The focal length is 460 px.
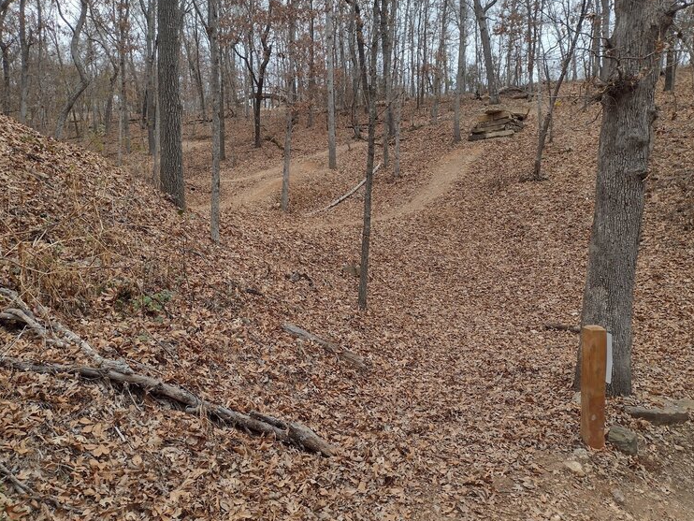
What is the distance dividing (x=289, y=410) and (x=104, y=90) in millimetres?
37383

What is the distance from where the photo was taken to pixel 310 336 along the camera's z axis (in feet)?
23.0

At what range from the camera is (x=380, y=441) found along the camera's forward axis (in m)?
5.00

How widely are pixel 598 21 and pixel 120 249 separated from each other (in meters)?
7.22

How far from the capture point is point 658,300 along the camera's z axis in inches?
353

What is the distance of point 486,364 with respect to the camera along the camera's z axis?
7.35m

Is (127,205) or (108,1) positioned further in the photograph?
(108,1)

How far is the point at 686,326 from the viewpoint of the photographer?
7.90 meters

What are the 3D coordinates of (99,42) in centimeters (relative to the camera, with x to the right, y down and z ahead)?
(-1079, -950, 1992)

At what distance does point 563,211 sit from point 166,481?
45.4 ft

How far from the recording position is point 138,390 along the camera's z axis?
426 cm

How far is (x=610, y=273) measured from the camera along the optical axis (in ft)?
17.6

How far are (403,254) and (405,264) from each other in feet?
2.26

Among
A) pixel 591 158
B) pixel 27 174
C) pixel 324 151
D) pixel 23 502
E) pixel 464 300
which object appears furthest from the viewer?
pixel 324 151

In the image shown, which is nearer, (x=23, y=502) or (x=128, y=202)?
(x=23, y=502)

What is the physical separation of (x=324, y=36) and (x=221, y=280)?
70.4ft

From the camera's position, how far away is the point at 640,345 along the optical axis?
7.41 meters

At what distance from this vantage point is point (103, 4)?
68.1ft

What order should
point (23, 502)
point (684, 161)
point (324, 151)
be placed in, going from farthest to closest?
point (324, 151) > point (684, 161) > point (23, 502)

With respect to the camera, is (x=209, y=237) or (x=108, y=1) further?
(x=108, y=1)

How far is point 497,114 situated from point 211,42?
1733 cm

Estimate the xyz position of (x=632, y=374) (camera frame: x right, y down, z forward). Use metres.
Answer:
(3.87, 1.55, 6.25)

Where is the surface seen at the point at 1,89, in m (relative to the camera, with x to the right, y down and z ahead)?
(-21.64, -10.71, 28.46)
